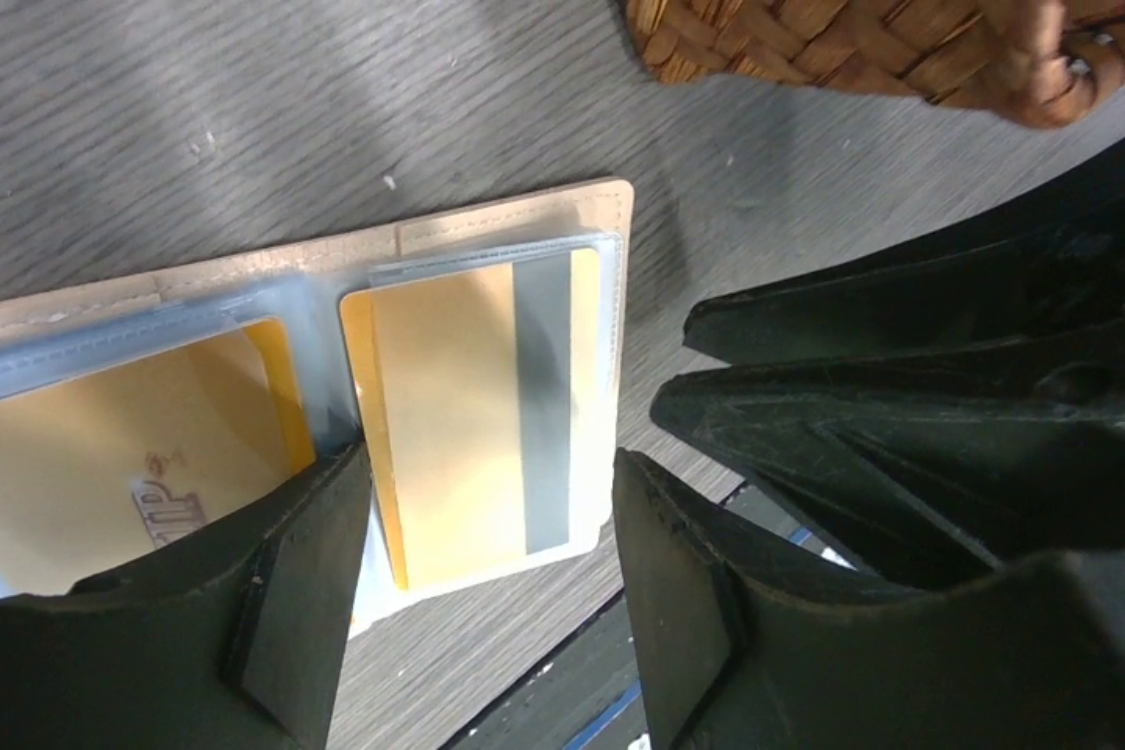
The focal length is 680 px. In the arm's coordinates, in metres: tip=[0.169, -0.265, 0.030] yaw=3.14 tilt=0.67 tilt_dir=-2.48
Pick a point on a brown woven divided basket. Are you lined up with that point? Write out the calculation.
Brown woven divided basket: pixel (1022, 58)
Going straight down, the gripper lands at: (457, 433)
Offset right in the picture ≈ 0.044 m
Offset up in the picture ≈ 0.082 m
Picture right, in the arm's axes = (cos(yaw), sin(yaw)) = (cos(3.14), sin(3.14)) = (-1.000, 0.002)
Picture up, in the arm's axes = (-sin(yaw), cos(yaw)) = (-0.002, -1.000)
Move = offset right × picture right + offset up × picture up = 0.044 × (-1.000, 0.002) + 0.082 × (-0.002, -1.000) = (-0.044, -0.082) m
Goal = tip + move = (0.169, -0.265) + (-0.044, -0.082) = (0.125, -0.347) m
Distance to move = √((-0.044)² + (-0.082)²) = 0.093 m
Lined up (within 0.02 m)? 0.093 ≥ 0.02, so no
